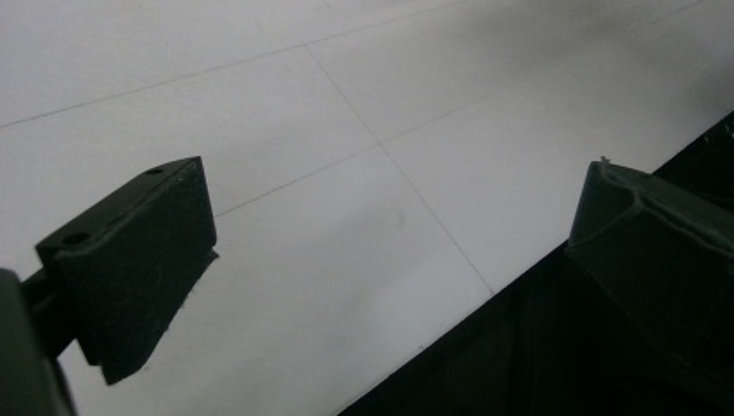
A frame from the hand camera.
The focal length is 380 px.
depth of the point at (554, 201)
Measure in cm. Approximately 23.6 centimetres.
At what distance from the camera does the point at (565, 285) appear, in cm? Approximately 20.7 centimetres.
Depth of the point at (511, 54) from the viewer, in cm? Approximately 29.7 centimetres.
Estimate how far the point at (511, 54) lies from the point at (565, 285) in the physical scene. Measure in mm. Approximately 187 millimetres.
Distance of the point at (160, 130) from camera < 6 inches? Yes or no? No.
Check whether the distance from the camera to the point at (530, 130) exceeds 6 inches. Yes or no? Yes.
